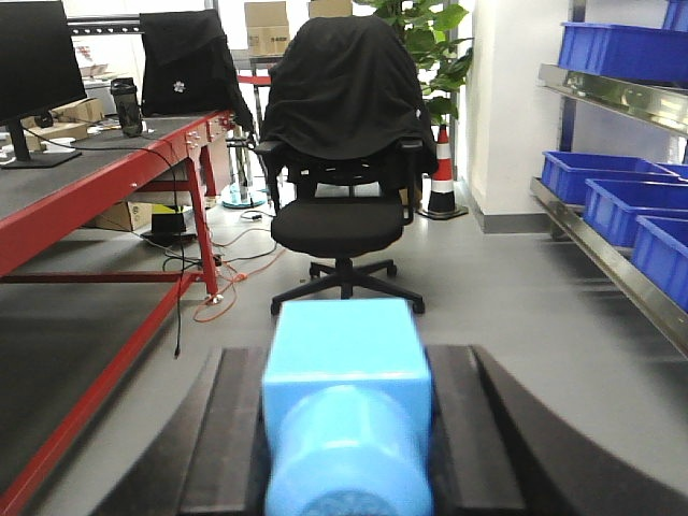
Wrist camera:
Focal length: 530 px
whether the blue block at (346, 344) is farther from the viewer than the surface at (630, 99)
No.
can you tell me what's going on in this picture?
a gripper is holding a light blue object in a workspace with a black office chair, a red-framed table with a monitor, and metal shelving with blue bins.
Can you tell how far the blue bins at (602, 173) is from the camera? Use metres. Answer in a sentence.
The distance between the camera and the blue bins at (602, 173) comes out to 2.10 meters.
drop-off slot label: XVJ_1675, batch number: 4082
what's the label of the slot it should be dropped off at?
XVJ_1675
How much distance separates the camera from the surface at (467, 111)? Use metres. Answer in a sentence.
The range from the camera to the surface at (467, 111) is 3.10 meters.
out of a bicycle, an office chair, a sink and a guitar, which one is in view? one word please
chair
